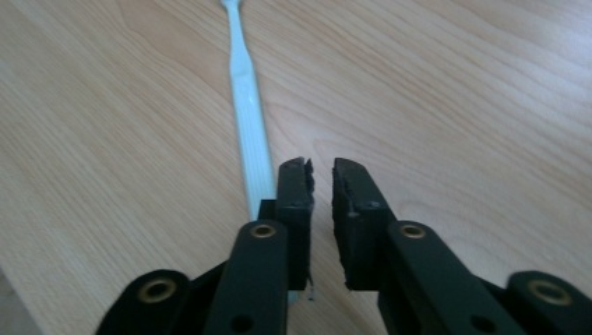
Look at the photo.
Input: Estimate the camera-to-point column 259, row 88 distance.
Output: 15.0 cm
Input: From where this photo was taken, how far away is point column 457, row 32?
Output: 15.5 cm
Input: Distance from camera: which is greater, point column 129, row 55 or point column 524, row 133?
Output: point column 129, row 55
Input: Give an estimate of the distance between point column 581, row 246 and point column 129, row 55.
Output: 22.6 cm
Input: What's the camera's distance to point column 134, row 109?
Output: 15.1 cm
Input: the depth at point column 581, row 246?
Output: 11.5 cm
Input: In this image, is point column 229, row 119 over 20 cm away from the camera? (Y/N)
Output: N
